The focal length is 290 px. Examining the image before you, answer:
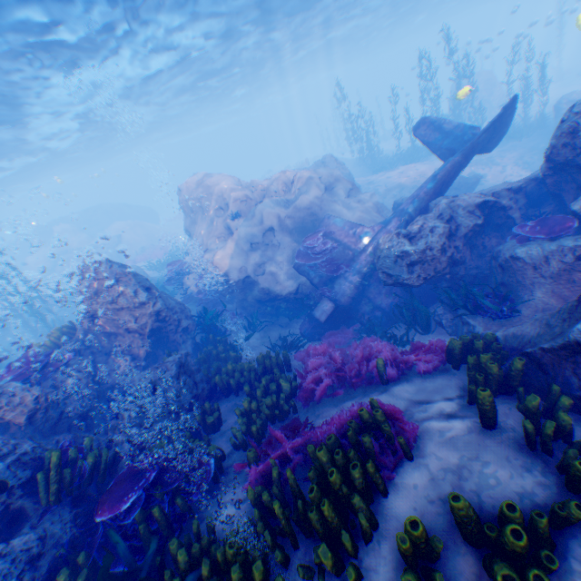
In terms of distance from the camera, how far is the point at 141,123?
114ft

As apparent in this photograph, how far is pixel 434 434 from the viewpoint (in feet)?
13.6

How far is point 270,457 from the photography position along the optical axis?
14.7ft

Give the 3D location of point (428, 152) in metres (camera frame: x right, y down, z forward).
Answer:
(11.75, -11.75, 24.83)

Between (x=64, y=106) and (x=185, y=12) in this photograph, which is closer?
(x=185, y=12)

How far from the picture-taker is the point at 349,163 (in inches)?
1203

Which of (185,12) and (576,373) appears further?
(185,12)

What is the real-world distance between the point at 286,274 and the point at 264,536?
9166mm

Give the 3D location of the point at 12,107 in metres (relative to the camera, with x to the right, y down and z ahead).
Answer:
(-16.76, -11.02, 17.50)

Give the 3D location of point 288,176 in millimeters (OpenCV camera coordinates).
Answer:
(-113, -5681, 14484)

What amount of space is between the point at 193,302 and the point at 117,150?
44.9 m

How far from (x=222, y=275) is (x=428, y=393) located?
31.2 ft

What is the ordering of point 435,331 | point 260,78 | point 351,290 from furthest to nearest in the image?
point 260,78 > point 351,290 > point 435,331

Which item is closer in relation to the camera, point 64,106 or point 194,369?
point 194,369

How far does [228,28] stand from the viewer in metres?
18.8

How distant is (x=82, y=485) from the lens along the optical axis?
4621 mm

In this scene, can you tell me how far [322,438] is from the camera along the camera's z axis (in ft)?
14.5

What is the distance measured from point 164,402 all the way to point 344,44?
46.3 m

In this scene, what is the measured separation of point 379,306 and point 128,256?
101ft

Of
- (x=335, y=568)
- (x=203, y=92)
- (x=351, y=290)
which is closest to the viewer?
(x=335, y=568)

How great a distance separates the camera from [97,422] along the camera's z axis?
6.82m

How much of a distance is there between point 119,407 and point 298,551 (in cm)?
440

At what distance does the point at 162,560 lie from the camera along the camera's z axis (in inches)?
132
